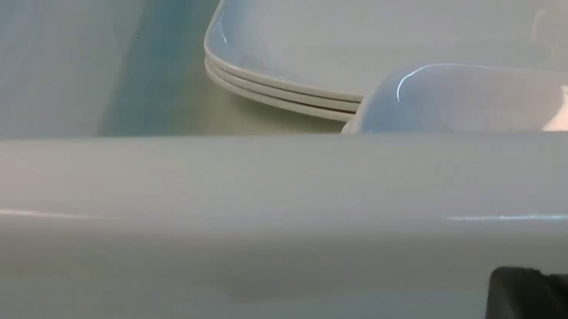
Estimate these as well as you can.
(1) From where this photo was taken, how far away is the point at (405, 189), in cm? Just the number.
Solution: 13.2
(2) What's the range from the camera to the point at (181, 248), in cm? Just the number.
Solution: 12.9
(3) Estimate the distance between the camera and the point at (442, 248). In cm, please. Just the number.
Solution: 12.7
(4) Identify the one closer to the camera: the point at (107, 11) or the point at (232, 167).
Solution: point at (232, 167)
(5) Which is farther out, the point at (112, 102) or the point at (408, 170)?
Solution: point at (112, 102)
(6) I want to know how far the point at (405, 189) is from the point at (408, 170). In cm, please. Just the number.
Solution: 0.6
